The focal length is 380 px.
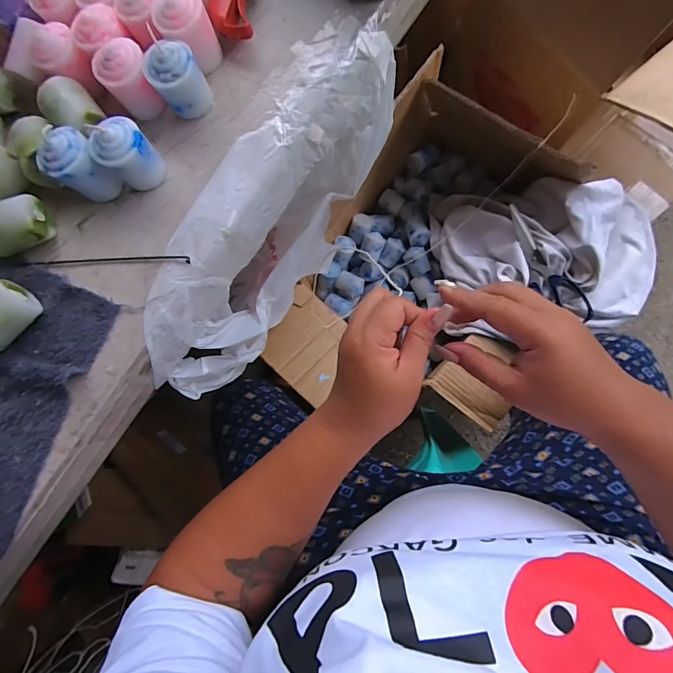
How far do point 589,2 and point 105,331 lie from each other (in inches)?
25.66

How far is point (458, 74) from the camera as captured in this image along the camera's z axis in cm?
69.1

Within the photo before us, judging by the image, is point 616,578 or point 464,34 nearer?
point 616,578

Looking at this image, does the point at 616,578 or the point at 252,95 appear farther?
the point at 252,95

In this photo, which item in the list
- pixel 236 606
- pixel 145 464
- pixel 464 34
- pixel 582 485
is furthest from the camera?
pixel 145 464

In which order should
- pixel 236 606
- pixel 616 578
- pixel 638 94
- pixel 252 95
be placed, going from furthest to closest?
1. pixel 638 94
2. pixel 252 95
3. pixel 236 606
4. pixel 616 578

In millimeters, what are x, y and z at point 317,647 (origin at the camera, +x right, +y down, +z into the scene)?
(-9, 146, 177)

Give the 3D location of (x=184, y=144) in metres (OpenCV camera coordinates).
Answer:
(-0.123, -0.155, 0.305)

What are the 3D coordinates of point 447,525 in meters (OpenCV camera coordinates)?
(0.088, 0.149, 0.297)

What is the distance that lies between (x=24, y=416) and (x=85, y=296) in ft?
0.33

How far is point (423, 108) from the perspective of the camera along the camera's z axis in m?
0.57

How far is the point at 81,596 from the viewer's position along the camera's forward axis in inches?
28.45

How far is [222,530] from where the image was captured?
0.925 feet

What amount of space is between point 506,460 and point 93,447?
0.41 m

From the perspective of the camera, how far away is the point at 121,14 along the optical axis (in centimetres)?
28.1

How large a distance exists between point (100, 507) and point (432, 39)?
100.6 centimetres

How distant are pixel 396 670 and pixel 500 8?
0.75 m

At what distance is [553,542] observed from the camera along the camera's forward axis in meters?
0.22

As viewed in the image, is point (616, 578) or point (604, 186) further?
point (604, 186)

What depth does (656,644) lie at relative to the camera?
156 mm

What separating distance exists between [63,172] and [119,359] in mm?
138

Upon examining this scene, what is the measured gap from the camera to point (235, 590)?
0.27 m

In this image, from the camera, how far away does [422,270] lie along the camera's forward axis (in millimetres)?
626
